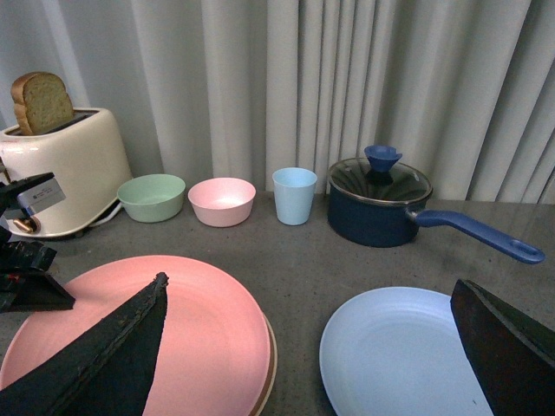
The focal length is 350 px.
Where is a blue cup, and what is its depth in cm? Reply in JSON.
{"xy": [295, 194], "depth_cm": 55.9}
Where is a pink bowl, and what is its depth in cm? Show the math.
Location: (223, 199)
Opposite edges: (191, 202), (252, 202)
Span in the image = 252 - 191 = 61 px
Real span: about 10.8 cm
Depth = focal length * real span / span in the image = 350 * 10.8 / 61 = 62.0 cm
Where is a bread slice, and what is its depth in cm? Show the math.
Location: (42, 100)
Opposite edges: (14, 109), (67, 93)
Span in the image = sqrt((67 - 14)^2 + (109 - 93)^2) = 55 px
Real span: about 8.9 cm
Depth = focal length * real span / span in the image = 350 * 8.9 / 55 = 56.6 cm
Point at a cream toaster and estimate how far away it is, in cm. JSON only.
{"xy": [60, 168], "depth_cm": 49.7}
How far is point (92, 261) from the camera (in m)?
0.504
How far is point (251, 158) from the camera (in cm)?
69.3
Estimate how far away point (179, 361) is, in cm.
35.1
